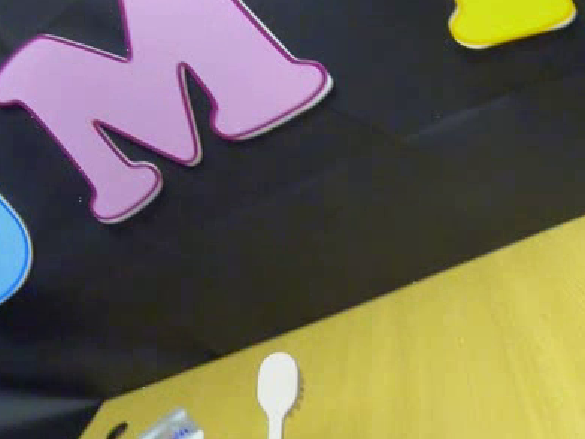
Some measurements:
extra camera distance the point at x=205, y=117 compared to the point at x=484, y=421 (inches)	8.8
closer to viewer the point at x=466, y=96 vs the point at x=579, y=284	point at x=579, y=284
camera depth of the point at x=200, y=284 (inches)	27.6
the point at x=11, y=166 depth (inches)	23.9
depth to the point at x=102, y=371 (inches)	31.8
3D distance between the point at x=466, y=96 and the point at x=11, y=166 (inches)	24.2
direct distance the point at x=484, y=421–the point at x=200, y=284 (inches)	18.5
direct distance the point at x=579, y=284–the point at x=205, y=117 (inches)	19.2
